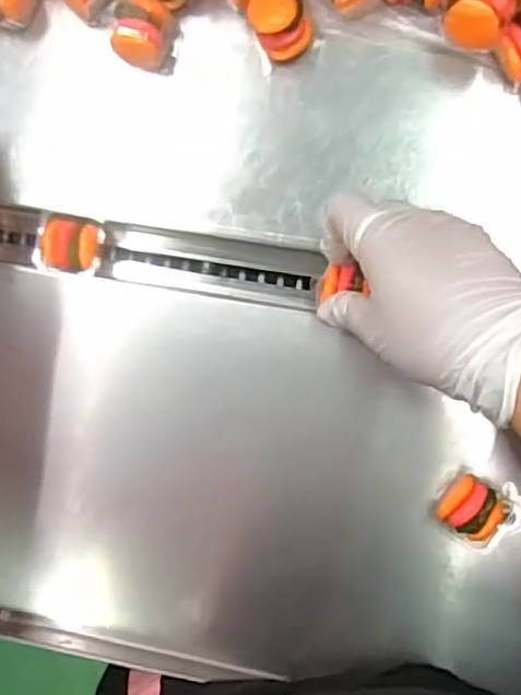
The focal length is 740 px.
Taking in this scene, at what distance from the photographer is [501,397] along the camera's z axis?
1.001 feet

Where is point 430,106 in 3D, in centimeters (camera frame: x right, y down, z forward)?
(9.7, -13.5, 43.6)

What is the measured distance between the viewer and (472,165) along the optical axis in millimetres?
442

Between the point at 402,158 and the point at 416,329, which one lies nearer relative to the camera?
the point at 416,329

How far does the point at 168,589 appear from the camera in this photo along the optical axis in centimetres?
46.8

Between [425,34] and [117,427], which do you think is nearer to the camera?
[425,34]

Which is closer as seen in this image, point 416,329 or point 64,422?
point 416,329

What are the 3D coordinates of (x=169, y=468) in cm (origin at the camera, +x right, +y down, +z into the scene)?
(-5.8, 7.9, 47.6)

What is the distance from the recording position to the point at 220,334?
1.558ft

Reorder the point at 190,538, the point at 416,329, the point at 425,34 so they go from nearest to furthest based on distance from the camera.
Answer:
the point at 416,329
the point at 425,34
the point at 190,538

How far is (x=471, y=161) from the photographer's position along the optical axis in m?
0.442

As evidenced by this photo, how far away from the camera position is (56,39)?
0.471 m

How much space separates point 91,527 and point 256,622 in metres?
0.122

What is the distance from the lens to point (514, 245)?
44.4 cm

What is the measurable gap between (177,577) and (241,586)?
0.138 ft

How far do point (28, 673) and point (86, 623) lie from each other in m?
0.827

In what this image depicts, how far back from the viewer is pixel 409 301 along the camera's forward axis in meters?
0.337

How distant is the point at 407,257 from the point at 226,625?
26.5 cm

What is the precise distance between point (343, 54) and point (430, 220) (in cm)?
14.8

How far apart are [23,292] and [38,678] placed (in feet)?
3.039

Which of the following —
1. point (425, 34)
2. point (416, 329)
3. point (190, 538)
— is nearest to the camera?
point (416, 329)

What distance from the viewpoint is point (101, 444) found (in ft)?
1.548

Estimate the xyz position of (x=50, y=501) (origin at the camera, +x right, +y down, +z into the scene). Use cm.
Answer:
(-13.3, 9.9, 46.8)
